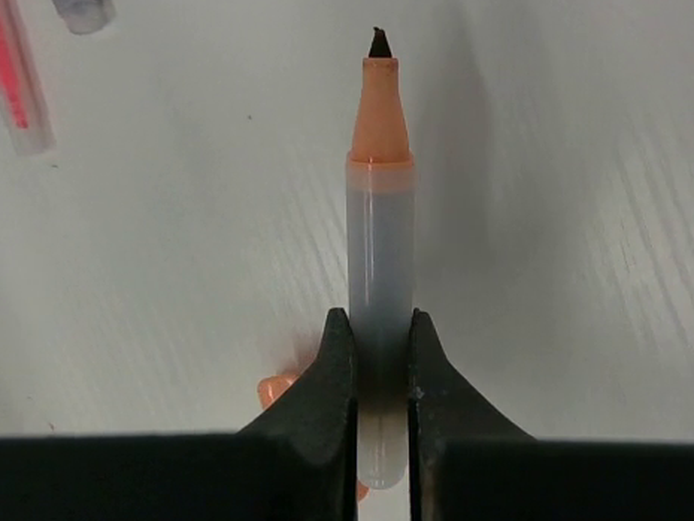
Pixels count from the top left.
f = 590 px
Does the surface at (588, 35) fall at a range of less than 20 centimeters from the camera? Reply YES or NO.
YES

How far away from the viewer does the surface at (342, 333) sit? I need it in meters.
0.126 meters

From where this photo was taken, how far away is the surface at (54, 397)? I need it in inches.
8.4 inches

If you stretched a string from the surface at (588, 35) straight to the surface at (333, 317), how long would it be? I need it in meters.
0.091 meters

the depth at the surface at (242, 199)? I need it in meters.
0.173 meters

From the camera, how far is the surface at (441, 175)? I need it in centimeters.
15.2 centimeters

